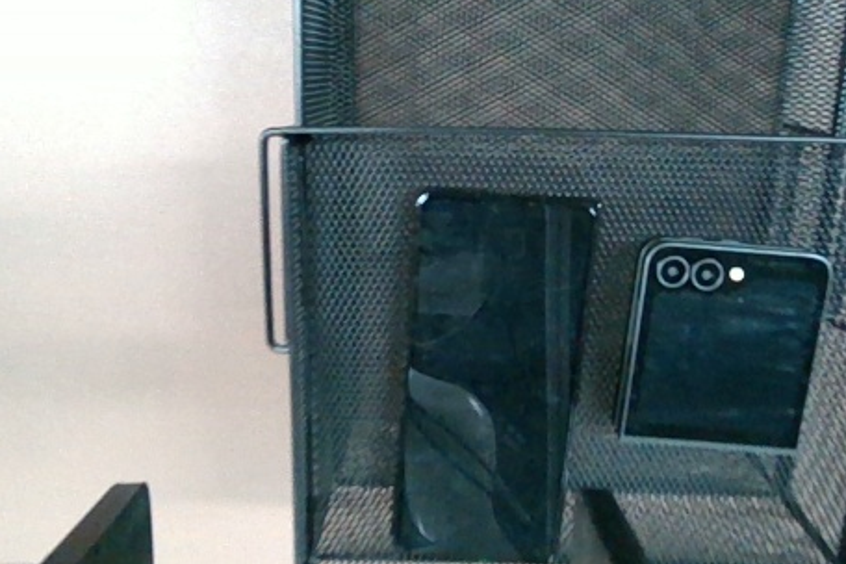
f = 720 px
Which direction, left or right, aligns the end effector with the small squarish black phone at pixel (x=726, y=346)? right
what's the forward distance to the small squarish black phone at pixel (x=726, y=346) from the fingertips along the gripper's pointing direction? roughly 118 millimetres
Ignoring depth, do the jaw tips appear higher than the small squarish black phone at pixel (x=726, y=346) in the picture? no
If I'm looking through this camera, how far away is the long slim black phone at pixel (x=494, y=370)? roughly 287 millimetres
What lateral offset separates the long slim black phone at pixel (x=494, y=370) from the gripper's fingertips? right 43 millimetres
